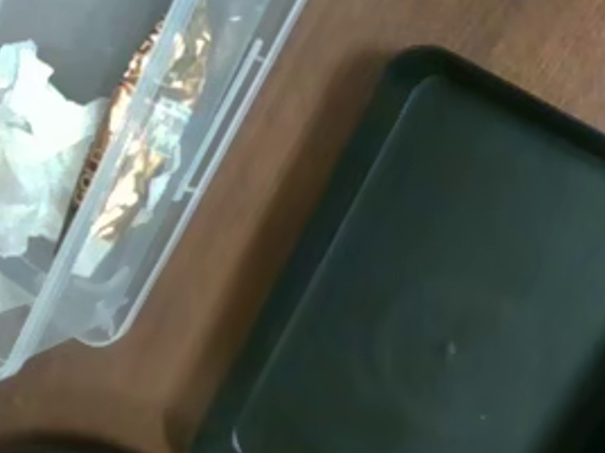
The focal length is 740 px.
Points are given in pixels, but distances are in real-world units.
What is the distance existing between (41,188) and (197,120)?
9.9cm

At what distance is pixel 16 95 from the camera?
42.4cm

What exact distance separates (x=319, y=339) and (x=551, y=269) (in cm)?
13.4

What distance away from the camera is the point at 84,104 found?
1.446ft

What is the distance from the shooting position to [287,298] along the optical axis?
418mm

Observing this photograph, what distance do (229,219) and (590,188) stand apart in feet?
0.659

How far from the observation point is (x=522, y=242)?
0.370m

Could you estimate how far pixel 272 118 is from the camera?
0.416 m

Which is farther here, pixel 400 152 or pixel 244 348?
pixel 244 348

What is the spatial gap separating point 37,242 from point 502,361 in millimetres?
277

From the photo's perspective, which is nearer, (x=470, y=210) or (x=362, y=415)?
(x=470, y=210)

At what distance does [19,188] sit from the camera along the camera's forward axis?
434 mm

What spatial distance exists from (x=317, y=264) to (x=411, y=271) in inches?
2.11

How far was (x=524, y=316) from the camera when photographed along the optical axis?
0.373m

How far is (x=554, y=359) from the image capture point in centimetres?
36.9

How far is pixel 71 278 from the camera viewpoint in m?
0.367

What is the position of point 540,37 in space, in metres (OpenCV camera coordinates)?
(0.120, -0.095, 0.361)

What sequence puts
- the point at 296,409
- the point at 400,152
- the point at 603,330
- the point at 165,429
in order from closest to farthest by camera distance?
the point at 603,330
the point at 400,152
the point at 296,409
the point at 165,429

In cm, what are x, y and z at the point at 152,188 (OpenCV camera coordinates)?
(-8.1, -2.1, 41.0)

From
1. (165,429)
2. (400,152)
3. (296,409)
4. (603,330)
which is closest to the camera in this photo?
(603,330)

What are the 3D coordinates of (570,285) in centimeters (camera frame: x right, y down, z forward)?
(13.6, 3.0, 36.3)

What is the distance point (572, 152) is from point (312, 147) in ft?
0.455

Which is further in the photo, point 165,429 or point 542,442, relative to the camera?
point 165,429
